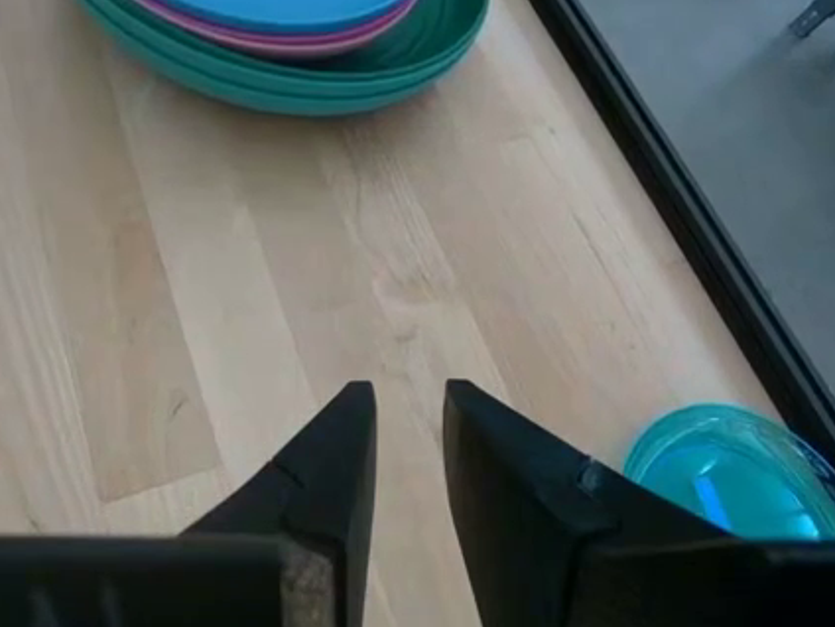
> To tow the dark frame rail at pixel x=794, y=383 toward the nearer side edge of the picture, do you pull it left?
no
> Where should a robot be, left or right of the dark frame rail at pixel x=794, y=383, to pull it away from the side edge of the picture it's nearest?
left
